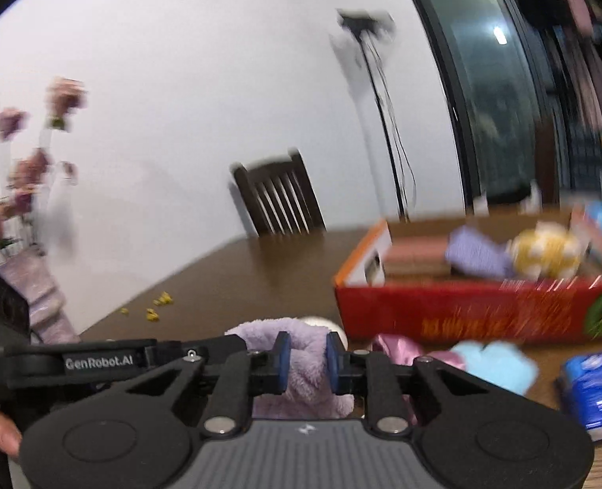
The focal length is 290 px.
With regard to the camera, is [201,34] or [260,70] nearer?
[201,34]

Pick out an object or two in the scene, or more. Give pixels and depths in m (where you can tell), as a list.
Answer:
- yellow plush [548,249]: 0.252 m
- lilac cloth [303,340]: 0.137 m
- dark chair [279,198]: 1.087 m
- blue packet [595,392]
- purple cloth [477,253]: 0.321 m

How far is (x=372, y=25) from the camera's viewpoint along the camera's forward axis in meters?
1.258

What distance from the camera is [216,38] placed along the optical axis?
892 mm

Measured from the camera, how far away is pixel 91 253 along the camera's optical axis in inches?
23.06

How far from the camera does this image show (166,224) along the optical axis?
766mm

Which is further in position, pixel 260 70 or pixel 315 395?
pixel 260 70

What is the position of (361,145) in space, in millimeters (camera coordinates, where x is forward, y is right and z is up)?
(1808, 385, 647)

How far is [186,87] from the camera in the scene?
2.653 ft

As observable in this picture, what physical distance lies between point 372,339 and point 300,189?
3.248 feet

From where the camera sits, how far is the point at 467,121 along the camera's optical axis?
1.487 meters

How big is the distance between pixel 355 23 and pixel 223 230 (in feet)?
4.563

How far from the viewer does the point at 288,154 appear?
1.218 meters

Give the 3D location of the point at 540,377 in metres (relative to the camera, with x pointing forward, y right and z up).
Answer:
(0.163, 0.200, -0.105)

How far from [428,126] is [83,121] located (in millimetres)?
1718

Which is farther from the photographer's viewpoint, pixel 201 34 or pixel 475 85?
pixel 475 85

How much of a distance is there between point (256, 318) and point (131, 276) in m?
0.462

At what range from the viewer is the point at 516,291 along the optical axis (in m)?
0.194
